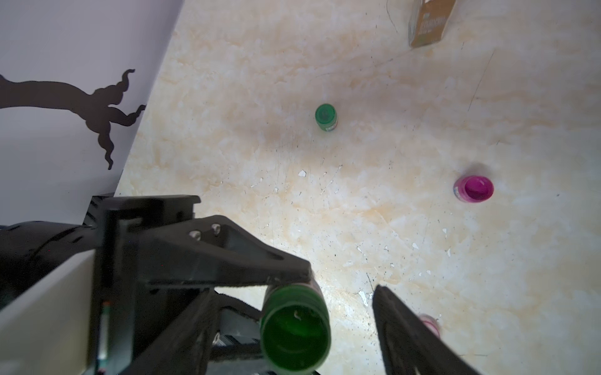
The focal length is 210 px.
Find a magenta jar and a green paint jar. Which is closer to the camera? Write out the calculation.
Magenta jar: pixel (472, 188), depth ≈ 26.8 cm
Green paint jar: pixel (326, 116), depth ≈ 33.1 cm
Comparison: 26.8 < 33.1
Closer to the camera: magenta jar
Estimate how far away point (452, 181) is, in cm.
29.7
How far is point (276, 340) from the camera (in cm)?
9.1
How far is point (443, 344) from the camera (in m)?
0.063
